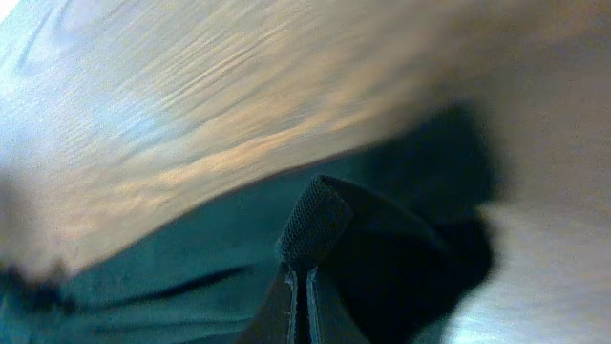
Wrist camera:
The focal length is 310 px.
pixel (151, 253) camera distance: 265 millimeters
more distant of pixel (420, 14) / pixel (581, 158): Pixel (420, 14)
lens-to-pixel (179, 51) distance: 268 millimeters
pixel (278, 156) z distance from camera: 214 millimeters
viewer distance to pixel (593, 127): 138 millimeters
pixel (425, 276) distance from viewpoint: 164 millimeters
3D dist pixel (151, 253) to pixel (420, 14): 269 millimeters
